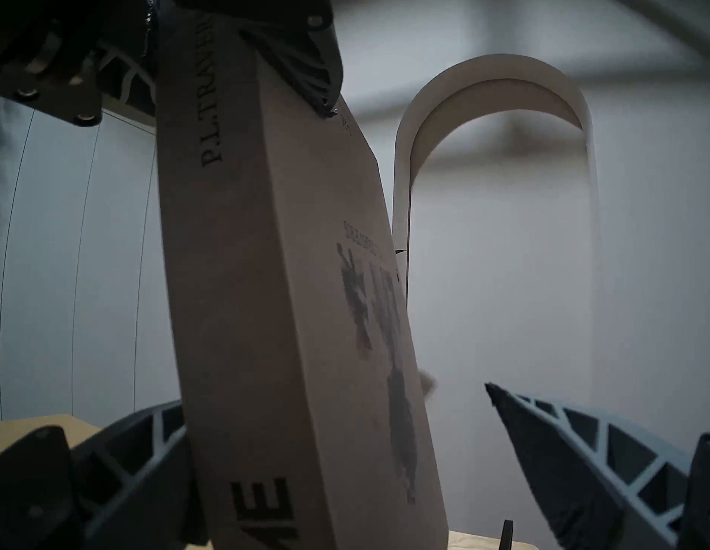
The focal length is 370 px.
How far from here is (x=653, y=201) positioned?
1.110 meters

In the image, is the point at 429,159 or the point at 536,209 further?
the point at 429,159

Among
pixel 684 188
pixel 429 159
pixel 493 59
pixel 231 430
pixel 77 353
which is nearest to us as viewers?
pixel 231 430

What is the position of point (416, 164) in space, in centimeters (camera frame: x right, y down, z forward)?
(29.6, -54.6, 176.4)

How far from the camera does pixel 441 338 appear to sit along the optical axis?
1.587m

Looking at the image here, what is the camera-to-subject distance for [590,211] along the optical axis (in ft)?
4.468

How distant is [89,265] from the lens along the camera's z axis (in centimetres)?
201.5

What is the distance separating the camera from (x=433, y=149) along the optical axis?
1734 millimetres

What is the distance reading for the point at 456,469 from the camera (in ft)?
4.845

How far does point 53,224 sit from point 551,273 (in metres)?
2.507

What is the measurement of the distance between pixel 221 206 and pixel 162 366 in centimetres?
239.5

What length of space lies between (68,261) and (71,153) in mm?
621

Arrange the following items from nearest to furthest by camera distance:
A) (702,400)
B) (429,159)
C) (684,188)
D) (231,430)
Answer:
(231,430) → (702,400) → (684,188) → (429,159)

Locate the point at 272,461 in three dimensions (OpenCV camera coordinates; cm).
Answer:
(-1.8, 4.0, 7.5)

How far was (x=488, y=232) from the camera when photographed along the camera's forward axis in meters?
1.550

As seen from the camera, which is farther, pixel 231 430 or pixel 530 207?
pixel 530 207

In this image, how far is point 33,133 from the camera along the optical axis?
1.729 meters

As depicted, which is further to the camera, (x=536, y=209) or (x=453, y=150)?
(x=453, y=150)

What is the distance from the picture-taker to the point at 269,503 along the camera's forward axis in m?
0.074

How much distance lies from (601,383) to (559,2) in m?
1.594

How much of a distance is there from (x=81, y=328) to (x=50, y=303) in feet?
0.748

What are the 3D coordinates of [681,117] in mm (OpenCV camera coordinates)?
(1186, -592, 1085)

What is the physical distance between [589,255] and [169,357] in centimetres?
223.7
